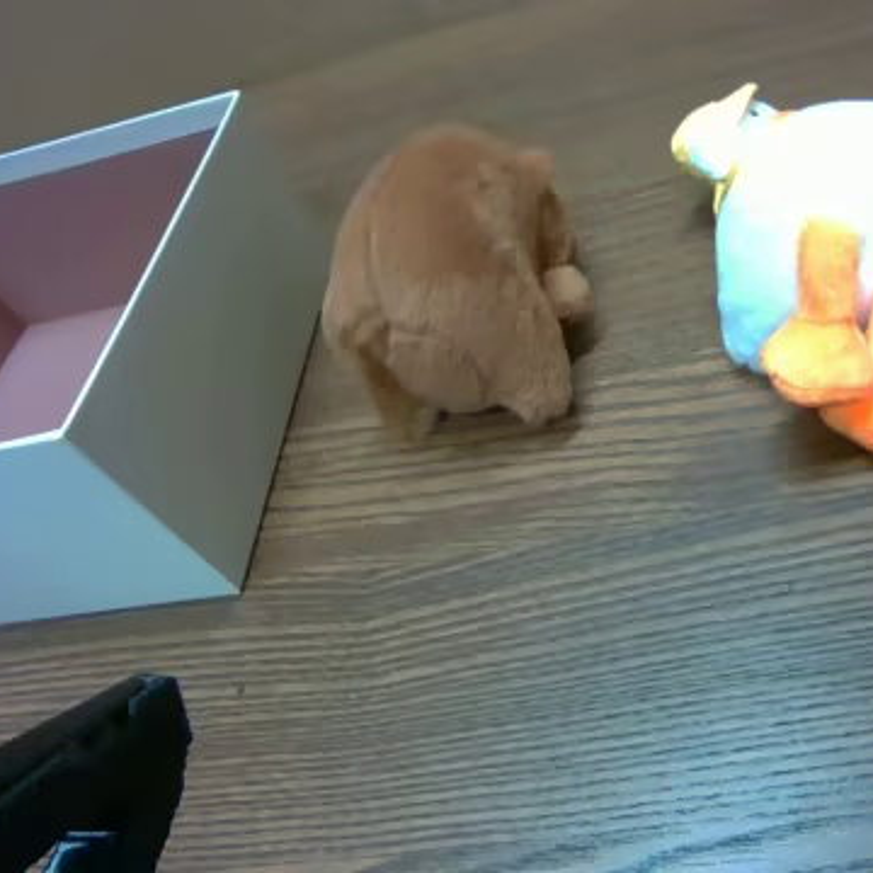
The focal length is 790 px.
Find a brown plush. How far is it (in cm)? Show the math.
Position in the image: (454, 292)
Endpoints: (433, 127), (471, 410)
Size in pixels = √((471 − 433)² + (410 − 127)²) = 286 px
Physical size ≈ 10.2 cm
Depth = focal length × physical size ÷ size in pixels = 790 × 10.2 ÷ 286 = 28.2 cm
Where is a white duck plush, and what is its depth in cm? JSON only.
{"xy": [828, 231], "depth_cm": 21.8}
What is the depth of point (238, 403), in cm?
28.9
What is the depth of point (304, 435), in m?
0.319
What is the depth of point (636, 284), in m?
0.326
